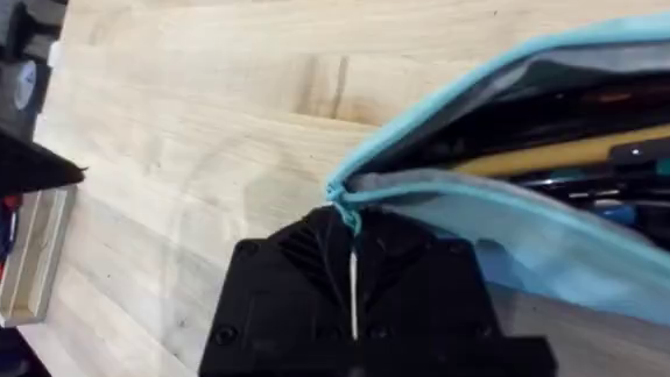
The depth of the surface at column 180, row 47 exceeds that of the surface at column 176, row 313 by 0.059 m.
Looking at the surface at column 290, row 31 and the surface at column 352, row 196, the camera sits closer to the surface at column 352, row 196.
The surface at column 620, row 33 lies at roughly 0.123 m from the camera.
